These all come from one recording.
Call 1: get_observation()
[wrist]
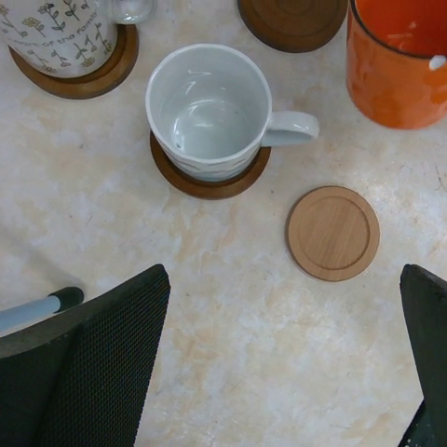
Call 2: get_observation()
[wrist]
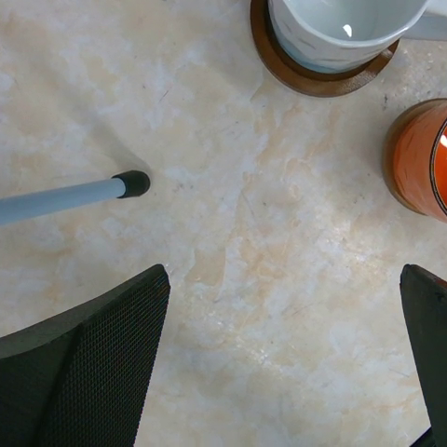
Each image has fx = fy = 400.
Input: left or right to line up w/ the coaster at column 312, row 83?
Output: With respect to the fingers, the coaster at column 312, row 83 is located on the right.
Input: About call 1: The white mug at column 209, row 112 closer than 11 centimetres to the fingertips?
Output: no
